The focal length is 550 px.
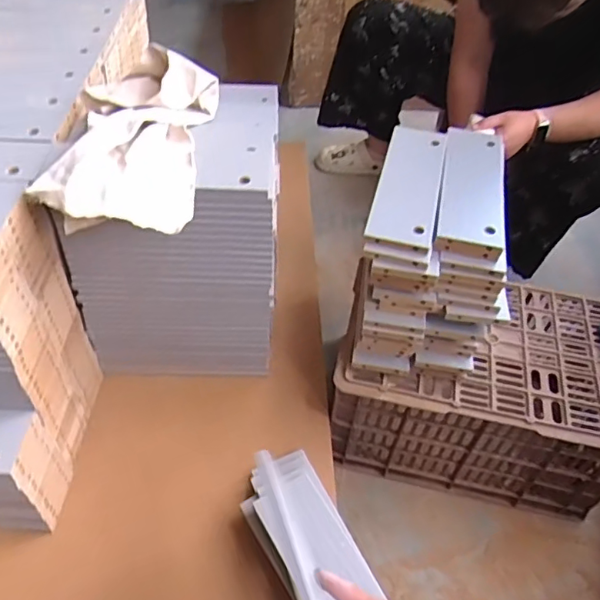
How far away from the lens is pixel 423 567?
2.779 feet

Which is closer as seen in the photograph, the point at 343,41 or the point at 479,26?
the point at 479,26

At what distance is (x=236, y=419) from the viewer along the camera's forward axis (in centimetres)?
85.1

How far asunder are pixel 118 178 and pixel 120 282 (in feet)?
0.577

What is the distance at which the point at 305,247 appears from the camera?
1084 mm

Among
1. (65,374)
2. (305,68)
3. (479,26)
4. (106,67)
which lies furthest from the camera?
(305,68)

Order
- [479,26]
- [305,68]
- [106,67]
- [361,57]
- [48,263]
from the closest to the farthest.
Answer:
[48,263]
[106,67]
[479,26]
[361,57]
[305,68]

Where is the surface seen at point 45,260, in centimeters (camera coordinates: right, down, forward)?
(-31.1, -4.8, 66.9)

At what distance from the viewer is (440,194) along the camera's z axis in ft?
2.361

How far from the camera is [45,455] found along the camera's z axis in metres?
0.694

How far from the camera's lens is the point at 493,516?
89.4 centimetres

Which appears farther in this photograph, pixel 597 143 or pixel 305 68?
pixel 305 68

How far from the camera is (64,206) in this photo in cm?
58.5

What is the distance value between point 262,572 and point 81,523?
9.66 inches

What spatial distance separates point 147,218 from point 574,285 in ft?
3.134

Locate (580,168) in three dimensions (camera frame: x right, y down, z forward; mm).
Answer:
(472, -221, 920)

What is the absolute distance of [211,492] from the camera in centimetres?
76.6

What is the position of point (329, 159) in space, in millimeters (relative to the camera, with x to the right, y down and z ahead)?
(79, -373, 1453)

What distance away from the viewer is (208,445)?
81.7 centimetres

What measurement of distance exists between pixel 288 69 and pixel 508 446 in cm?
119.7

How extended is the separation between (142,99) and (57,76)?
0.183 m

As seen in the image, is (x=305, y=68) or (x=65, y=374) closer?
(x=65, y=374)

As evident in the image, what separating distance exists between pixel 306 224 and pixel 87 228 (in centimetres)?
58.0
